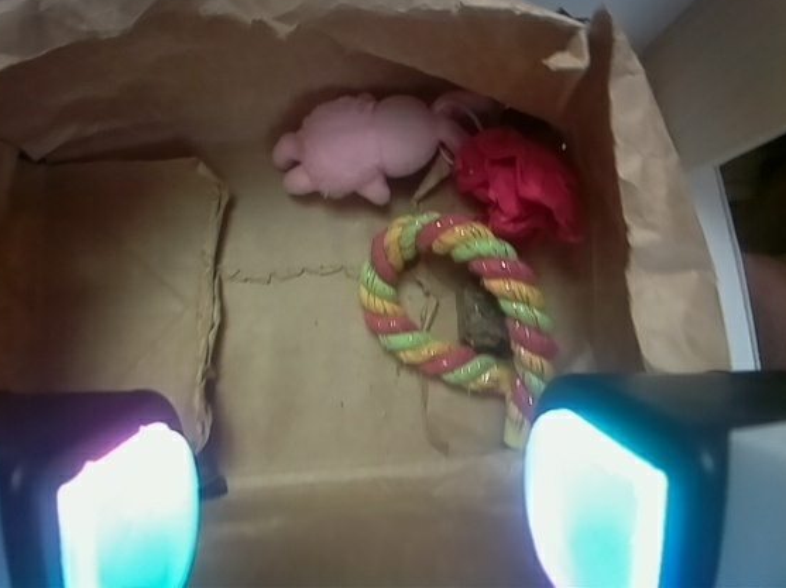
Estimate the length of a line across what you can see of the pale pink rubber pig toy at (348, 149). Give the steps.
Physical size ≈ 9.0 cm
Edges: (272, 152), (457, 146)
Size in pixels = √((457 - 272)² + (152 - 146)²) = 185 px
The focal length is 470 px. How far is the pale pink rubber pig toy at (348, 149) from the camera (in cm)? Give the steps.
Depth = focal length · physical size / size in pixels = 470 · 9.0 / 185 = 22.9 cm
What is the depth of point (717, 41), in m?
0.213
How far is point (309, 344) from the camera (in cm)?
23.3
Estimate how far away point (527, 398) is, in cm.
20.2
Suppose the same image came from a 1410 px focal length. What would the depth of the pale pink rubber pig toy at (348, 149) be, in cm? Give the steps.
Depth = focal length · physical size / size in pixels = 1410 · 9.0 / 185 = 68.6 cm
